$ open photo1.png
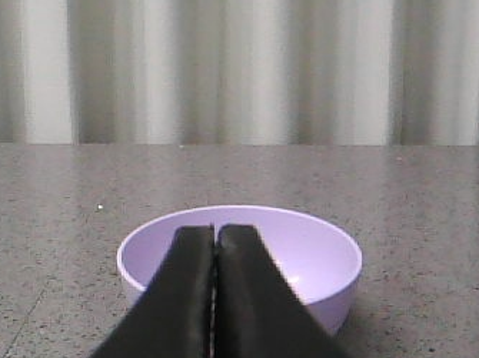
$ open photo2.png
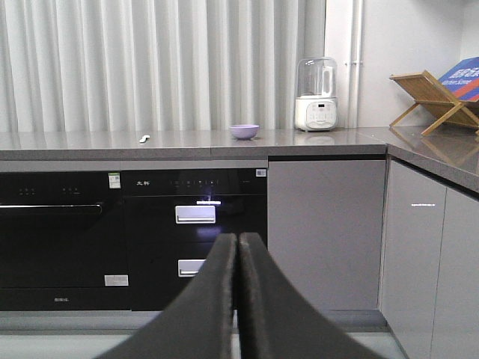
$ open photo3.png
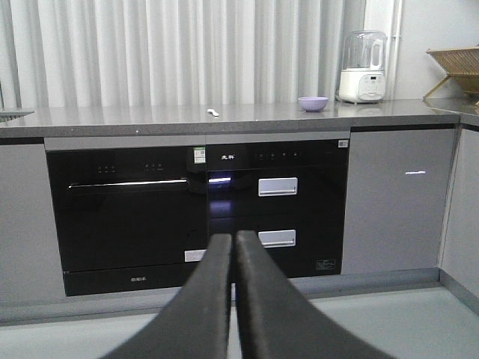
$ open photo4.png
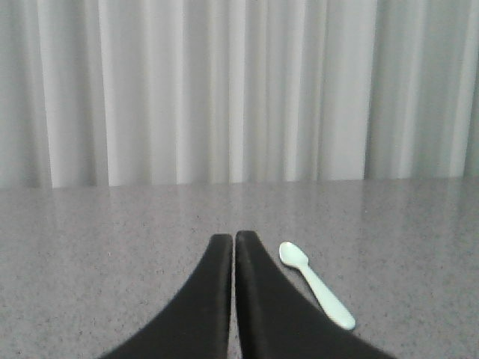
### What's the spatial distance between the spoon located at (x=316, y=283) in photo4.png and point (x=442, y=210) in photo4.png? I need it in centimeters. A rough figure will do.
Roughly 37 centimeters in a straight line.

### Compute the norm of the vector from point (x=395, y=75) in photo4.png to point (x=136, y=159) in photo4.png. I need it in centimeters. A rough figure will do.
~60 centimeters

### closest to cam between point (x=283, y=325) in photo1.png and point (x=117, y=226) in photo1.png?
Point (x=283, y=325) in photo1.png is in front.

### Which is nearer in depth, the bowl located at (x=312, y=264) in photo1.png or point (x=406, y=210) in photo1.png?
The bowl located at (x=312, y=264) in photo1.png is the nearer one.

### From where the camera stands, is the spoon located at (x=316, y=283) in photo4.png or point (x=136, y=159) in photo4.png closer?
Going with the spoon located at (x=316, y=283) in photo4.png.

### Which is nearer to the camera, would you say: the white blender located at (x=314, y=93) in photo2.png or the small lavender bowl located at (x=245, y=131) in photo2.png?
The small lavender bowl.

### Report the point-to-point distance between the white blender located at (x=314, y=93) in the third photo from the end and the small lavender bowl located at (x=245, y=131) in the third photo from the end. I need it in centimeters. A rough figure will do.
53 centimeters

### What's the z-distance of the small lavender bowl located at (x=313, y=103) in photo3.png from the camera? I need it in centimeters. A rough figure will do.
It's roughly 160 centimeters from the lens.

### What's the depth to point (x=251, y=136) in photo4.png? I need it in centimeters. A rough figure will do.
It's about 82 centimeters away.

